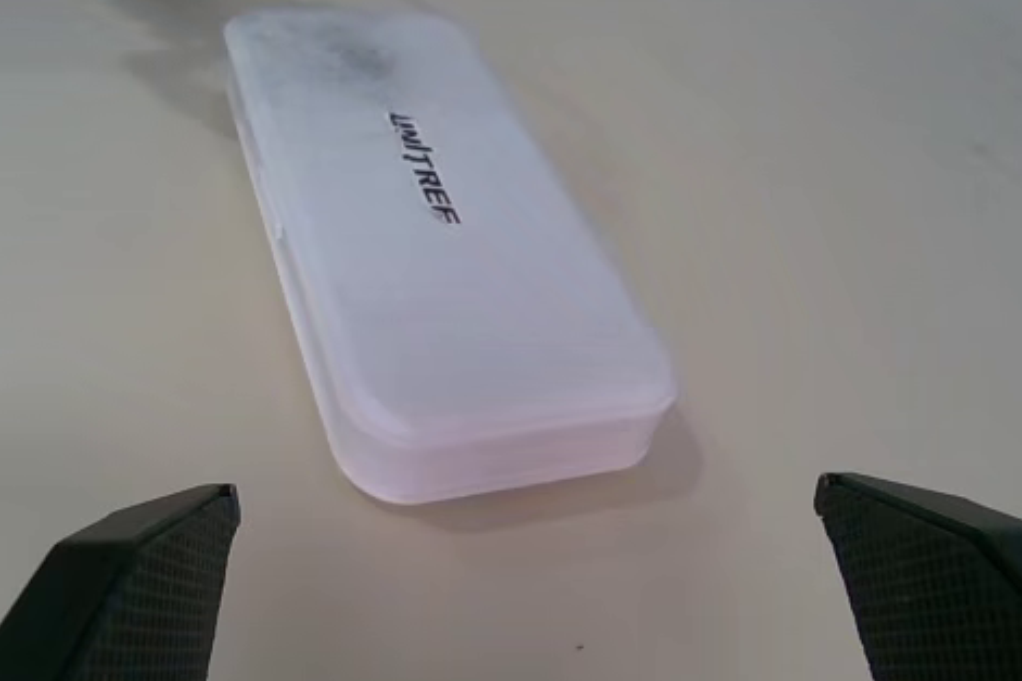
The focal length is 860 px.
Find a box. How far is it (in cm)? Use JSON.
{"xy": [437, 248], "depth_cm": 18.7}
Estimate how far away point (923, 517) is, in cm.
8.1
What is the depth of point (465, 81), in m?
0.235
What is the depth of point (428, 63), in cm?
23.7
